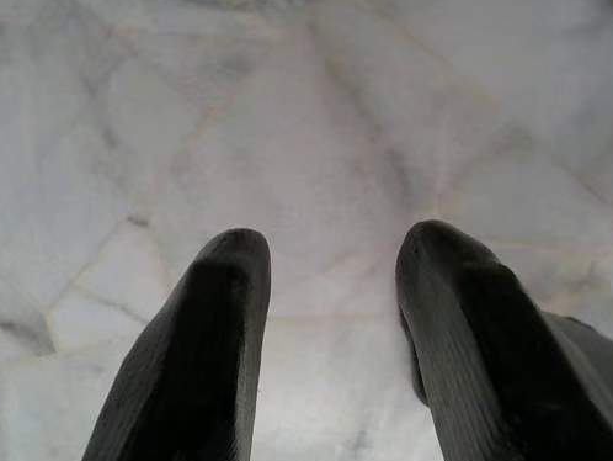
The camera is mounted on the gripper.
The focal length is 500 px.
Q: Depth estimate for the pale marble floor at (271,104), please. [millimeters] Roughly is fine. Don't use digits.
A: Six hundred eighty-five millimetres
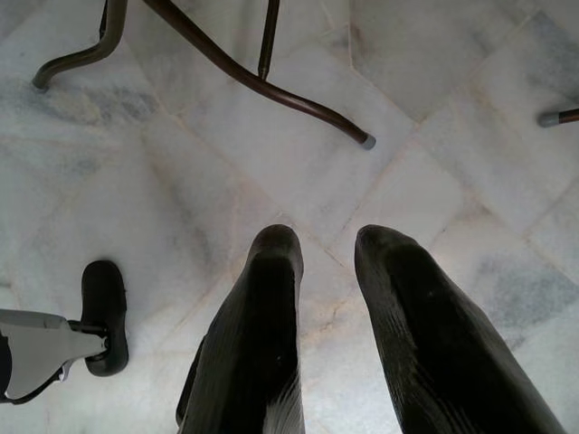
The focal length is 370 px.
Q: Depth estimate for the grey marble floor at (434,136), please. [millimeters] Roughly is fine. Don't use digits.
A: Six hundred ninety-four millimetres
